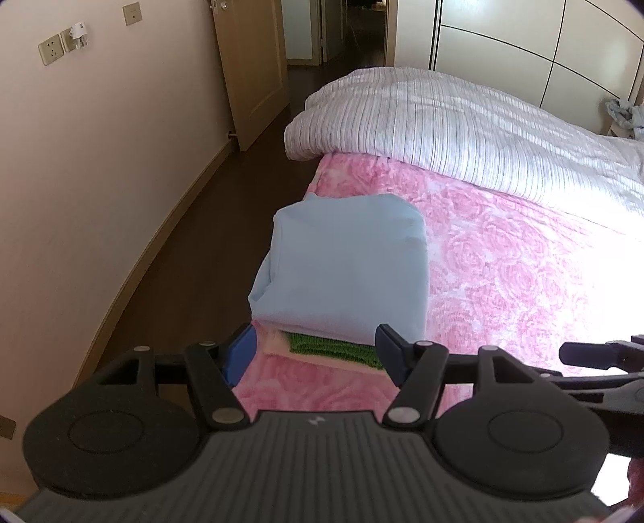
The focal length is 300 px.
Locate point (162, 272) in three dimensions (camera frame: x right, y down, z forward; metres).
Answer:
(-0.689, 0.072, 1.210)

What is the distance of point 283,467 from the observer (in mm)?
45

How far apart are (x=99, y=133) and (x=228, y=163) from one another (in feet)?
2.97

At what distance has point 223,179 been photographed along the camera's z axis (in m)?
1.55

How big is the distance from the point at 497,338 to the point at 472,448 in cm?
53.2

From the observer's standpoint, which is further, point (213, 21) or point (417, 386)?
point (213, 21)

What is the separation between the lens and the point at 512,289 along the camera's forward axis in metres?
0.53

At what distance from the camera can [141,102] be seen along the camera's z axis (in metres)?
0.92

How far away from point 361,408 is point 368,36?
14.136ft

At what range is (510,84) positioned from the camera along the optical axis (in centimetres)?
150.0

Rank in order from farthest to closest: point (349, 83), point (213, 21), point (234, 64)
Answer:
point (234, 64) → point (213, 21) → point (349, 83)

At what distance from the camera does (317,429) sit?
0.06m

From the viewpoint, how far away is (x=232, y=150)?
5.528ft

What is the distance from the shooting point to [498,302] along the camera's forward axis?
515mm

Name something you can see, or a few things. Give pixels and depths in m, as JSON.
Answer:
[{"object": "pink floral bed", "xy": [523, 282], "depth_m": 0.544}, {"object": "folded light blue garment", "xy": [342, 266], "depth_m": 0.406}, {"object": "striped white duvet", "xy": [463, 121], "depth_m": 0.699}, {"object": "beige wall", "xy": [81, 181], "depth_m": 0.765}, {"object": "door", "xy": [250, 68], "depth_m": 1.464}]

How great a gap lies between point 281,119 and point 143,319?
1.55m

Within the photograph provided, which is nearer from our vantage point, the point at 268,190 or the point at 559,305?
the point at 559,305

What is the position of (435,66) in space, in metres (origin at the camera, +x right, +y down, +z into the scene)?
(0.808, -1.287, 1.613)
